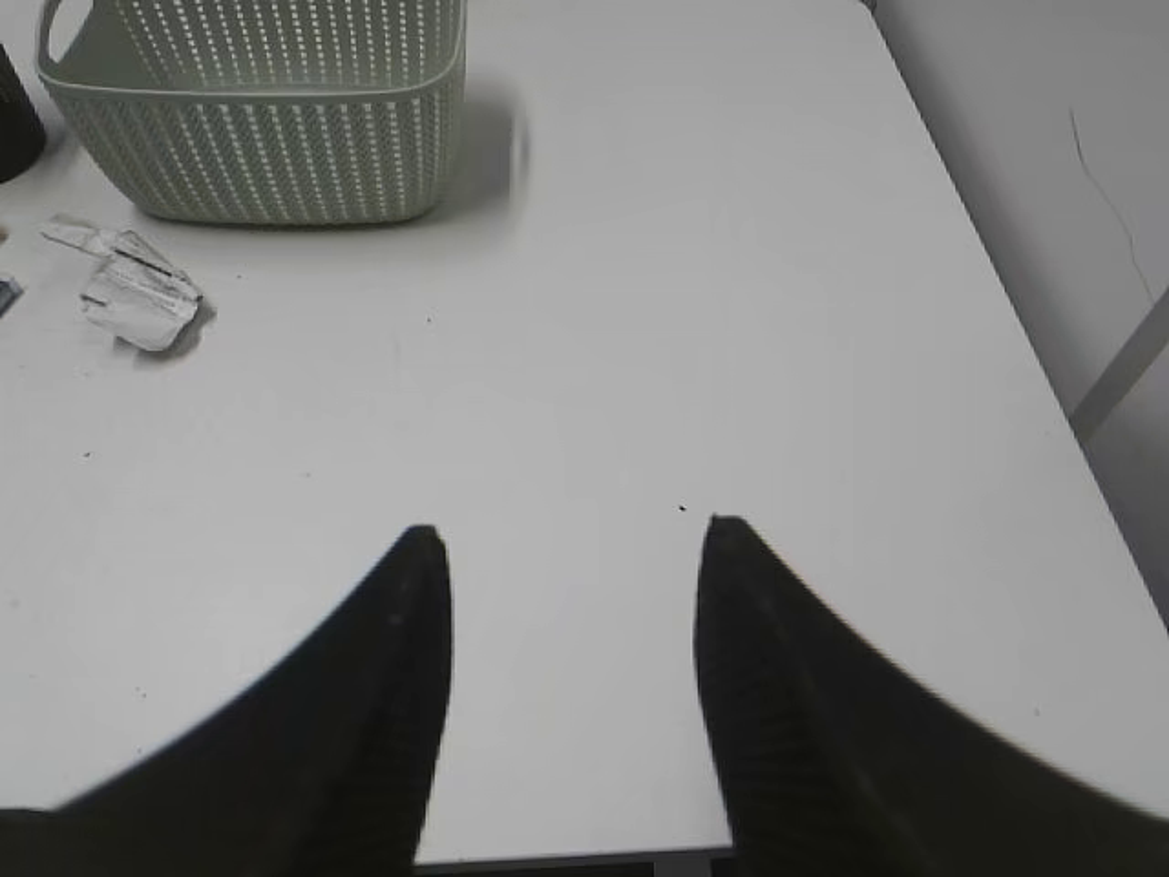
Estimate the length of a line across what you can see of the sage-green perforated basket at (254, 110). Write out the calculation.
Real span ~ 18.7 cm
Edge pixels: (63, 113), (457, 113)
Apparent span = 457 - 63 = 394 px
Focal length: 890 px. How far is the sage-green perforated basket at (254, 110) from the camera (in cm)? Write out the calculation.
Depth = focal length * real span / apparent span = 890 * 18.7 / 394 = 42.2 cm
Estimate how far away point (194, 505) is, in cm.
38.5
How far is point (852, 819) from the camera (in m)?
0.065
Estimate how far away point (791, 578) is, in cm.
10.2
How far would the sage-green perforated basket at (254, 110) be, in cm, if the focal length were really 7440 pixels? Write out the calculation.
Depth = focal length * real span / apparent span = 7440 * 18.7 / 394 = 353.1 cm
